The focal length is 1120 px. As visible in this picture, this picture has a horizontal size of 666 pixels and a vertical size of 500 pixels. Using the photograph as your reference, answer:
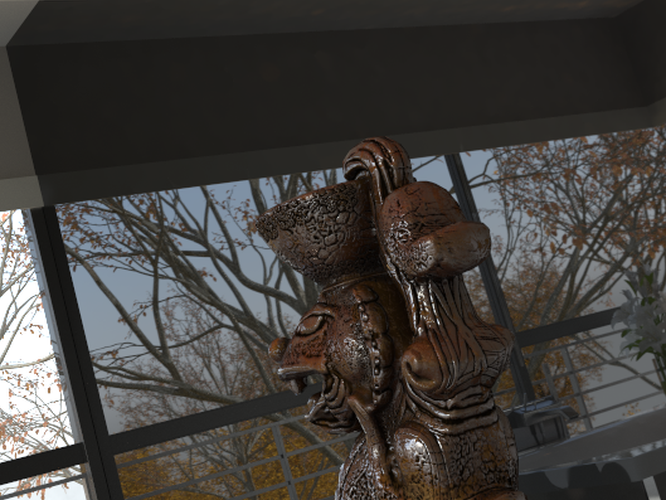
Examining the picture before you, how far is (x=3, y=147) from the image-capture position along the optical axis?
5.10 meters

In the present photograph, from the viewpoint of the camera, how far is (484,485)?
0.55m

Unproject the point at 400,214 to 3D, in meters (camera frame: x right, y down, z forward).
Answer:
(0.03, -0.02, 0.55)

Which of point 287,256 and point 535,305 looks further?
point 535,305

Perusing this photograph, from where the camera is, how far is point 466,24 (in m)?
2.79

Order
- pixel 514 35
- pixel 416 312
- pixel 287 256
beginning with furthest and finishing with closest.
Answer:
pixel 514 35 → pixel 287 256 → pixel 416 312

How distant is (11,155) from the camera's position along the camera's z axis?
16.8 ft

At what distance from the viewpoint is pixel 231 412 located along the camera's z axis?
13.1 feet

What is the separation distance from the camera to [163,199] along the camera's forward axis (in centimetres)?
418

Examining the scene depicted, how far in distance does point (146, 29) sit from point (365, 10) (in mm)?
1287

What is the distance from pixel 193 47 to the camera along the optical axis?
3.85m

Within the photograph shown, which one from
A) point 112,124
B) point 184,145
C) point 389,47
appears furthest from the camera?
point 112,124

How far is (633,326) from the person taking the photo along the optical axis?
2.53 m

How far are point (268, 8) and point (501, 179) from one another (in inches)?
42.5

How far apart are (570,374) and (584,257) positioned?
0.29 metres

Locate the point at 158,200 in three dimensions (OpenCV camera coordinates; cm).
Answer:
(-67, -19, 421)

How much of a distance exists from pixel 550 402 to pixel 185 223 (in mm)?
1744

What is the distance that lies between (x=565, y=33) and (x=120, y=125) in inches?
89.9

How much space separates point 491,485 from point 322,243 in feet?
0.48

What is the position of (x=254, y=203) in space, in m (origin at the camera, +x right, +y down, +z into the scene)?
(-0.26, -0.15, 3.68)

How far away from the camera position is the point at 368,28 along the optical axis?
309cm

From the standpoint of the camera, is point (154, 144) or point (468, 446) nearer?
point (468, 446)

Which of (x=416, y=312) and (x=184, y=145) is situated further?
(x=184, y=145)
